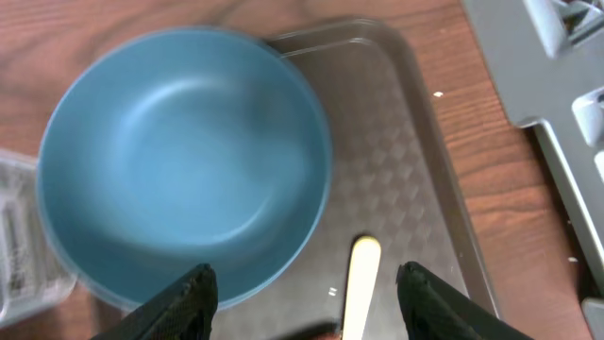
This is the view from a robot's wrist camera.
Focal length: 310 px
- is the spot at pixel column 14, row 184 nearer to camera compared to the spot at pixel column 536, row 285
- yes
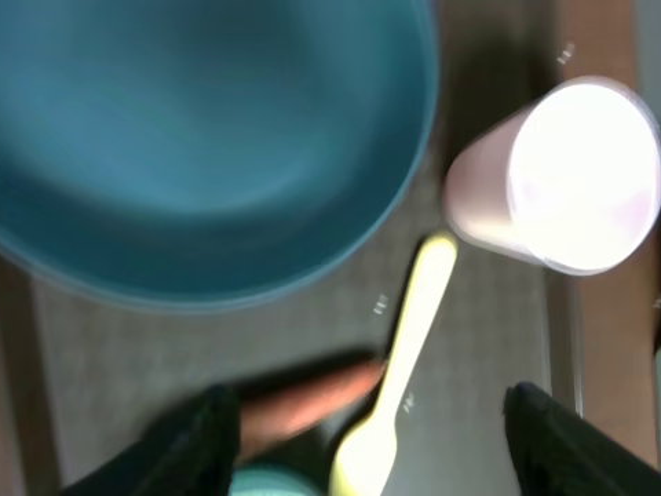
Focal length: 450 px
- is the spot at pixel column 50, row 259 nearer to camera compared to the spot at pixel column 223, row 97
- yes
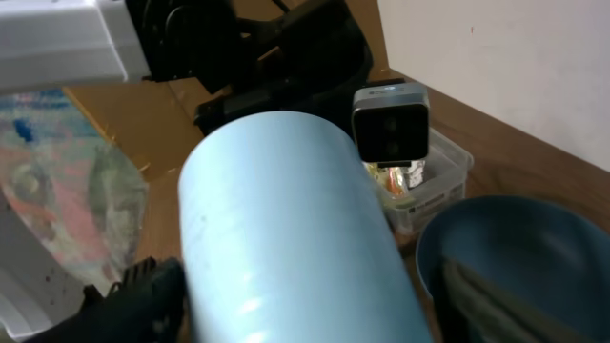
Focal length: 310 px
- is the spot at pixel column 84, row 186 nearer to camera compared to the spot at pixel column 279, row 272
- no
